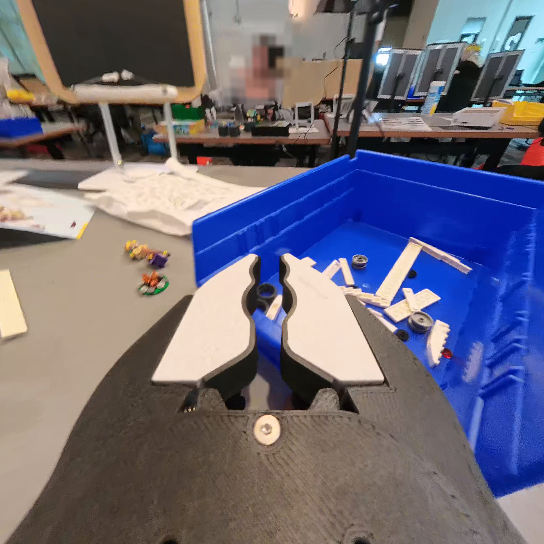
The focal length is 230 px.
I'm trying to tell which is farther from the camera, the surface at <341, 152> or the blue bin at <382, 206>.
The surface at <341, 152>
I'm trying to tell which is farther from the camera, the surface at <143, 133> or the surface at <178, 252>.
The surface at <143, 133>
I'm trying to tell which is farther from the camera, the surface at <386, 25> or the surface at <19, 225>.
The surface at <386, 25>
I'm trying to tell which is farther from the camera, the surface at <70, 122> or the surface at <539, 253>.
The surface at <70, 122>
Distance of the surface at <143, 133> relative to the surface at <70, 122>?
~1.340 m
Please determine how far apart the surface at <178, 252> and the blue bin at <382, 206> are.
~0.301 m
